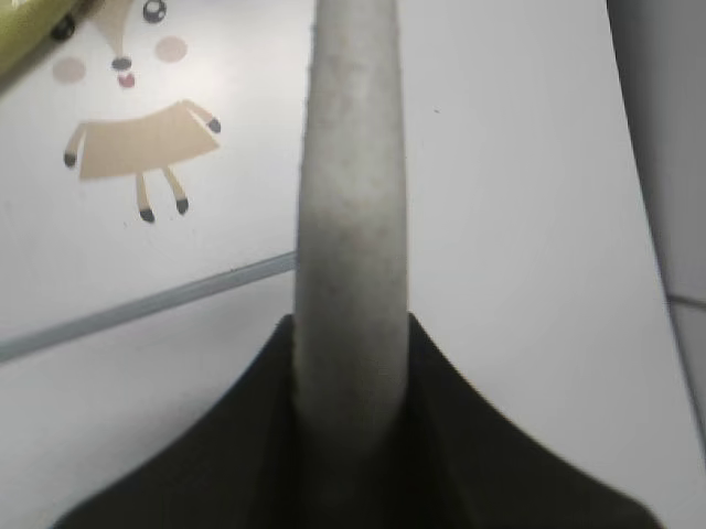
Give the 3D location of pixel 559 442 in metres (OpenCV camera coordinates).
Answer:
(0.113, 0.109, 0.300)

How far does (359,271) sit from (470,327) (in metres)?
0.22

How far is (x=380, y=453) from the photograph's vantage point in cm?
8.8

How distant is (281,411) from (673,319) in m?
0.29

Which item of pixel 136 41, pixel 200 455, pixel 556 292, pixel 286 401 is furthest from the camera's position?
pixel 556 292

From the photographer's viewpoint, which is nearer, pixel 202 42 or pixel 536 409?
pixel 202 42

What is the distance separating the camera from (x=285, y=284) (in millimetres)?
268

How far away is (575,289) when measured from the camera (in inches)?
11.63

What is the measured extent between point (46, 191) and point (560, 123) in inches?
9.87

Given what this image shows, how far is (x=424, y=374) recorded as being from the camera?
0.09 m

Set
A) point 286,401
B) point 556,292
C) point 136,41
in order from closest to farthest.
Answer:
point 286,401, point 136,41, point 556,292

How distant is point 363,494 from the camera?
0.09 metres

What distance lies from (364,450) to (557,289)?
233mm

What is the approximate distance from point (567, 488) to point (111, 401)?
24.5cm

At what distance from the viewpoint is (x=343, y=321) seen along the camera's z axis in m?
0.08

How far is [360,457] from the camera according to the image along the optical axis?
0.09m

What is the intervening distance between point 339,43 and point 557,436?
0.28m

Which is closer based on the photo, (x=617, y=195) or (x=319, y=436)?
(x=319, y=436)

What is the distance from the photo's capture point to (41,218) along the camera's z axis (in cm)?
24.0

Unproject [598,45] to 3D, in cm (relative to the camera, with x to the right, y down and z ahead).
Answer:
(12.8, -10.4, 28.6)

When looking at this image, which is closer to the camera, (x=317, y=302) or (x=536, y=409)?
(x=317, y=302)

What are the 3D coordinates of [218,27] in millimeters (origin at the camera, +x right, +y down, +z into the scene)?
(-61, -98, 245)

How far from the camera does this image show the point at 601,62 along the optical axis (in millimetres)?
288
